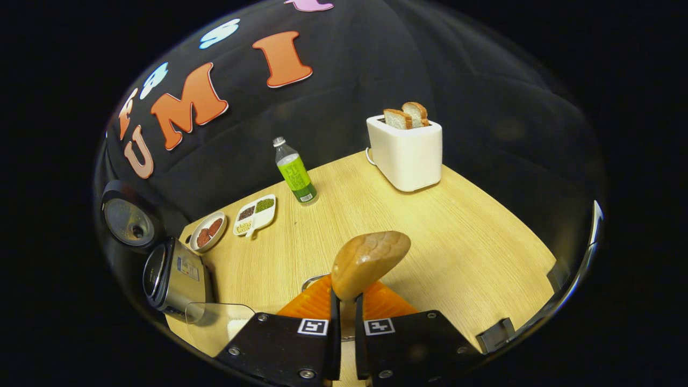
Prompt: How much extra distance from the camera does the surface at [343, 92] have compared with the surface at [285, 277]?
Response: The extra depth of the surface at [343, 92] over the surface at [285, 277] is 214 mm.

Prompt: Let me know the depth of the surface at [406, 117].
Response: The photo places the surface at [406, 117] at a depth of 274 mm.

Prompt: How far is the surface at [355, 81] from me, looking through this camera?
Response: Measured from the camera, the surface at [355, 81] is 471 mm away.

